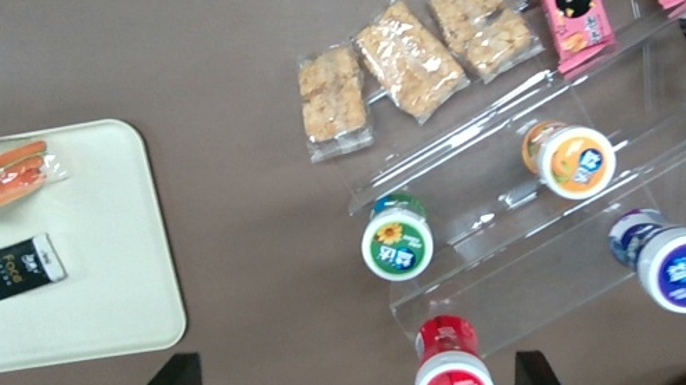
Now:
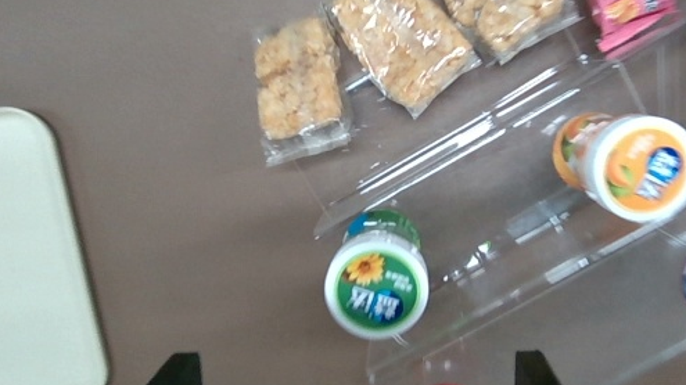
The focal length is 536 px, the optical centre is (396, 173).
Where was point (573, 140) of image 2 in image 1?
[534, 141]
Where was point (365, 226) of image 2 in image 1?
[386, 205]
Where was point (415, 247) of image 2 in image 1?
[423, 218]
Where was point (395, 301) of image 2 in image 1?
[410, 255]
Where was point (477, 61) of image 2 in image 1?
[467, 82]
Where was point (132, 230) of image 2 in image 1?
[203, 212]
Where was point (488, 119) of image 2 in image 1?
[475, 125]
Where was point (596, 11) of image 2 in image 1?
[556, 43]
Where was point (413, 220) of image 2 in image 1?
[421, 200]
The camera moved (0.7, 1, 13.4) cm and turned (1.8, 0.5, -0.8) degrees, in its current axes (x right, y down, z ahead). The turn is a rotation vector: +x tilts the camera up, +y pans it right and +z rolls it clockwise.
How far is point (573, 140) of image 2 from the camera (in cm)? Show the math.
Same point in image 1: (534, 141)
Lens distortion: small
Without the rotation = (534, 141) rotated by (-1.8, -0.5, 0.8) degrees = (529, 160)
Shift in x = 529 - 573 = -44 px
Pixels from centre = 529 - 396 = 133 px
Depth = (focal length * move right - pixels from centre * move ahead) / shift = (536 * 0.7 - 133 * 13.4) / (-44) = (375.2 - 1782.2) / (-44) = -1407 / (-44) = 32.0 cm
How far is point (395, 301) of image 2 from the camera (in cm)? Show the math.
Same point in image 1: (410, 255)
Lens distortion: small
Without the rotation = (410, 255) rotated by (-1.8, -0.5, 0.8) degrees = (404, 272)
Shift in y = 272 - 301 = -29 px
Pixels from centre = 272 - 173 = 99 px
Depth = (focal length * move down - pixels from centre * move ahead) / shift = (536 * 1 - 99 * 13.4) / (-29) = (536 - 1326.6) / (-29) = -790.6 / (-29) = 27.3 cm
